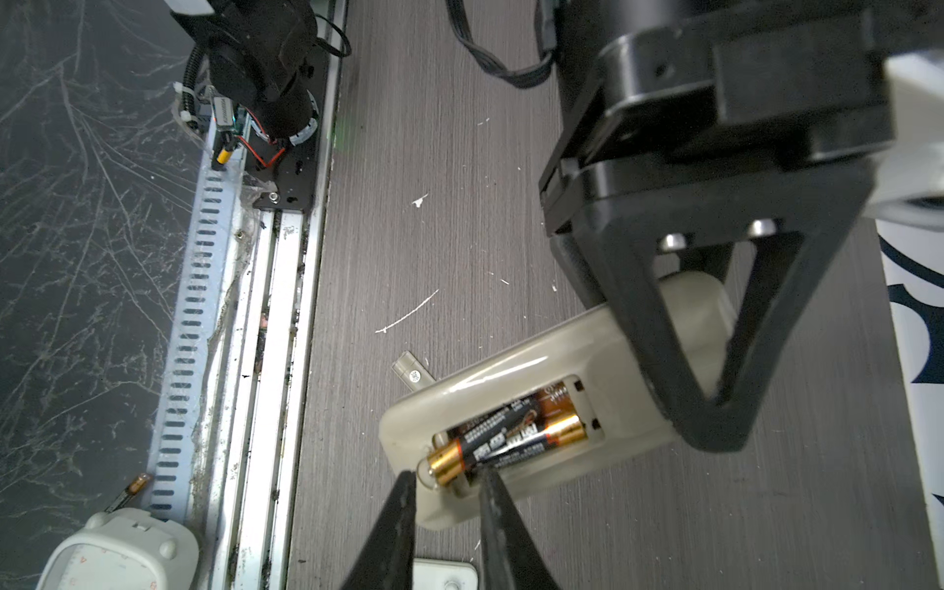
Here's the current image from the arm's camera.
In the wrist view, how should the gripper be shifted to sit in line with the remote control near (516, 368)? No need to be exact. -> Right: 24 mm / up: 15 mm
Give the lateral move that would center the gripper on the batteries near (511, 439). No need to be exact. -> Right: 22 mm
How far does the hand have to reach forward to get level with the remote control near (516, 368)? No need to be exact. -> Roughly 31 mm
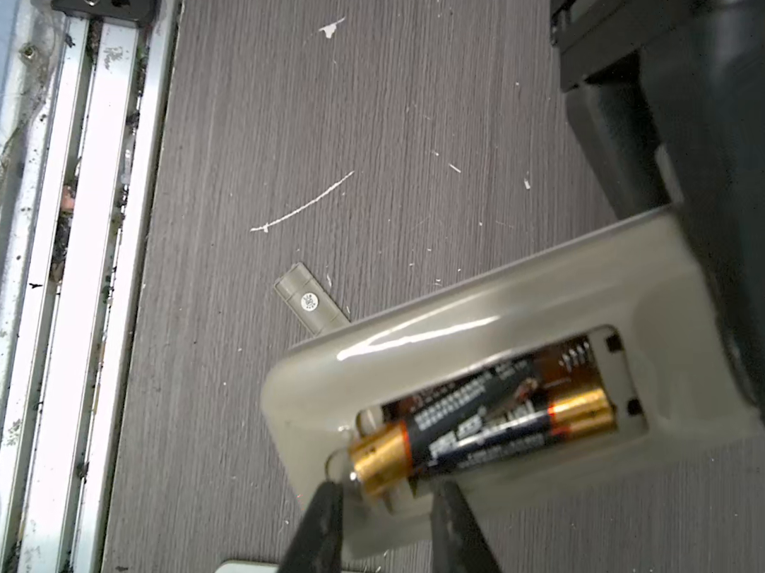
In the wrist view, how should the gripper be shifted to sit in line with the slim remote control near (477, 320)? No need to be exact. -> Right: 19 mm / up: 28 mm
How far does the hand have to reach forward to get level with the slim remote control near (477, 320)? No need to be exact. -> Roughly 19 mm
